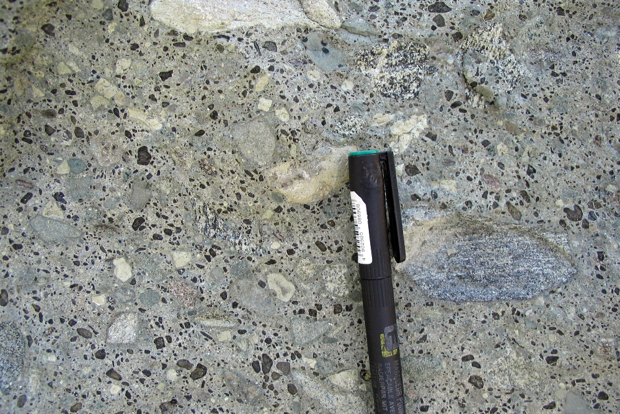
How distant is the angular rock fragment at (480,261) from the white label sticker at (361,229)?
4.9 centimeters
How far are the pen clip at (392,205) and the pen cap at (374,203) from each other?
0.8 centimeters
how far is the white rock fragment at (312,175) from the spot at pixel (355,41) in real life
5.0 centimeters
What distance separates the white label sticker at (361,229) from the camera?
20.2 centimeters
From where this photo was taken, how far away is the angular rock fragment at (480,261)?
21.5 centimeters
